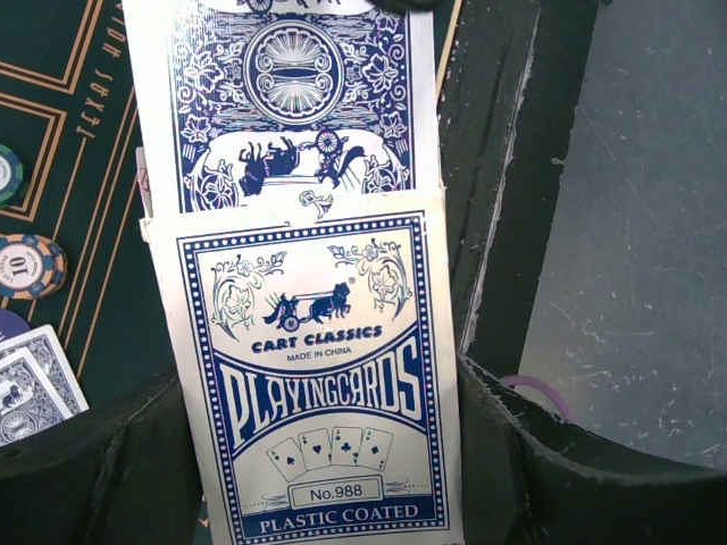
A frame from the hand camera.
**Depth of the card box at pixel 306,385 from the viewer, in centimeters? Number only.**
11

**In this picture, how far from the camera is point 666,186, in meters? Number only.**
0.41

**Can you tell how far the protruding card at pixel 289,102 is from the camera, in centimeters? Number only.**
10

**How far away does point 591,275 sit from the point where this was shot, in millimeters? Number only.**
393

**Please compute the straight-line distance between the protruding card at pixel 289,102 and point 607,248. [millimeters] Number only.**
364

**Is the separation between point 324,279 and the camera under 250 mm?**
Yes

